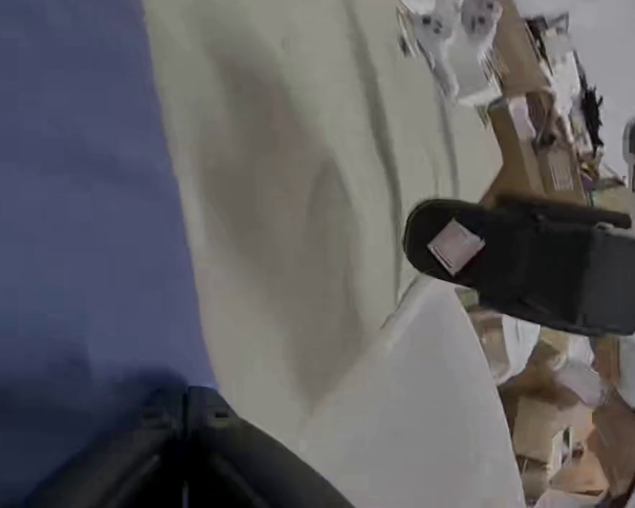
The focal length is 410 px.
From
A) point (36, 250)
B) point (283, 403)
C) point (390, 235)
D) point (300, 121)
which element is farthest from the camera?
point (390, 235)

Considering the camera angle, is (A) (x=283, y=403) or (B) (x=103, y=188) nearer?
(B) (x=103, y=188)

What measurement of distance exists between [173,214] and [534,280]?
147mm

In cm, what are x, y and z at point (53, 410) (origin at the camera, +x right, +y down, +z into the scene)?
(-6.5, 4.3, 8.5)

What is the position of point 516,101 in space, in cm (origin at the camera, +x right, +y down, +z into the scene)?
(72.0, -49.0, 128.4)

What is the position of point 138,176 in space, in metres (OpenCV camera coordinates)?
(-0.060, -0.026, 0.127)

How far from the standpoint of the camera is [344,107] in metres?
0.261

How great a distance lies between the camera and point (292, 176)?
19.8 cm

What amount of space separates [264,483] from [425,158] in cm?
35.2

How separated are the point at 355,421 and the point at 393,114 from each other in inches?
9.59

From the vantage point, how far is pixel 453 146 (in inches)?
19.49

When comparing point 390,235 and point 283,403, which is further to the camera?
point 390,235

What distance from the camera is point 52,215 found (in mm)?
96

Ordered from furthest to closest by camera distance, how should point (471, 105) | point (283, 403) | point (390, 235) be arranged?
point (471, 105) > point (390, 235) > point (283, 403)

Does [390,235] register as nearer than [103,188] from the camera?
No

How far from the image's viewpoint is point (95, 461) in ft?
0.216

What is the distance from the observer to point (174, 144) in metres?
0.142

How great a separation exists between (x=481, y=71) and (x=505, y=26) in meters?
1.021

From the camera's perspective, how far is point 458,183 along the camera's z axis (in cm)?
46.8

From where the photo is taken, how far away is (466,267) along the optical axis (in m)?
0.179

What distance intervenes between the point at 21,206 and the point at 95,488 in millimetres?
76

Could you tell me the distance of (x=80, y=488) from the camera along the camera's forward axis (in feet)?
0.187

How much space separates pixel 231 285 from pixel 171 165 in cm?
5.2
